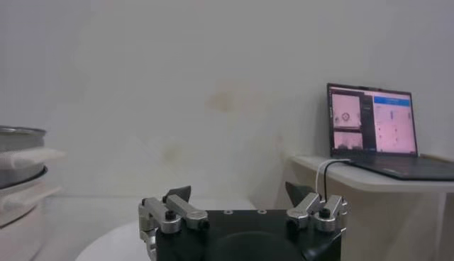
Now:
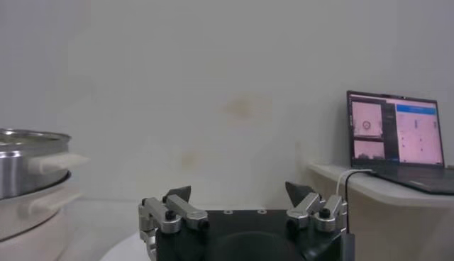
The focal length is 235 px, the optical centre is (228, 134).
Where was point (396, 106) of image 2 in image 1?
[374, 97]
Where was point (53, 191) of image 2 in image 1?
[28, 187]
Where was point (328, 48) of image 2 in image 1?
[308, 41]
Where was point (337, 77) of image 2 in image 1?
[317, 70]
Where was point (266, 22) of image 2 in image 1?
[247, 15]
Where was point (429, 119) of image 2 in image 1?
[404, 110]
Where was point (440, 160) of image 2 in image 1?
[413, 149]
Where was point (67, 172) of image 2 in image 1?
[44, 167]
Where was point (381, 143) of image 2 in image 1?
[360, 134]
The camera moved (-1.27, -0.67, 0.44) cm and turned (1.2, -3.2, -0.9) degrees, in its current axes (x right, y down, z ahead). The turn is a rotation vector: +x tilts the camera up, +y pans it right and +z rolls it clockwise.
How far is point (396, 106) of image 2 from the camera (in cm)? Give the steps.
Match in image 1: (374, 97)
Lens distortion: small
Without the rotation = (374, 97) rotated by (-1.2, 3.2, 0.9) degrees = (393, 103)
Parallax in x = 393 - 396 = -3 px, too small to triangulate
Depth: about 81.4 cm
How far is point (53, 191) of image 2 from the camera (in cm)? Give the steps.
Match in image 1: (28, 187)
Lens distortion: small
Without the rotation = (28, 187) rotated by (-1.2, 3.2, 0.9) degrees = (48, 187)
Parallax in x = 48 - 53 = -5 px, too small to triangulate
Depth: about 36.5 cm
